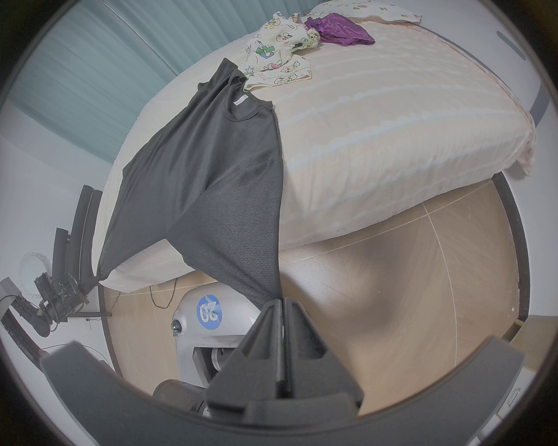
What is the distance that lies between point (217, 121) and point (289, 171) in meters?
0.213

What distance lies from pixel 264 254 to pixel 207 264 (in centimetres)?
6.7

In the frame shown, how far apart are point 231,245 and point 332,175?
13.6cm

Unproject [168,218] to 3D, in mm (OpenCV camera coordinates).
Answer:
(-187, -8, 221)

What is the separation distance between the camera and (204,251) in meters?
0.151

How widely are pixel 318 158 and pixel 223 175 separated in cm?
13.3

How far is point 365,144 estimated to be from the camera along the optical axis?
15.9 centimetres

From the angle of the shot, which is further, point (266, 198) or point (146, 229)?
point (146, 229)

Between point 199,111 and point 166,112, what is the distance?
12.81 inches

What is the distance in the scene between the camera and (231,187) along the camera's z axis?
0.175 metres

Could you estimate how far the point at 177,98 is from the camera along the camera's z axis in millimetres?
443

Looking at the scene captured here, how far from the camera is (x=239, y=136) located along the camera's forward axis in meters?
0.212

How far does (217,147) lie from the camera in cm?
21.7

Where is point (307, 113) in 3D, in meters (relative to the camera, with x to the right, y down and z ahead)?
(0.044, -0.168, 0.197)

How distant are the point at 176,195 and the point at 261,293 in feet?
0.734

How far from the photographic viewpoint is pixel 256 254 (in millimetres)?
124

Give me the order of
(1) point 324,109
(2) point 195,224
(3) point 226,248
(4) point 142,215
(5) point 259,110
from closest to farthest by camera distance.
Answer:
(3) point 226,248
(2) point 195,224
(1) point 324,109
(5) point 259,110
(4) point 142,215

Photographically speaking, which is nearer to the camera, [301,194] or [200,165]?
[301,194]

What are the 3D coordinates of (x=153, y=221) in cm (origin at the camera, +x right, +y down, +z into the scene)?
(-23.8, -0.4, 23.6)

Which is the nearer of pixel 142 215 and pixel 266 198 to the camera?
pixel 266 198

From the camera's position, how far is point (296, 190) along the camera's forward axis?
6.96 inches

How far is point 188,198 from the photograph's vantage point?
215 millimetres

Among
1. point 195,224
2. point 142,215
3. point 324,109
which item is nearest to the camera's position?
point 195,224
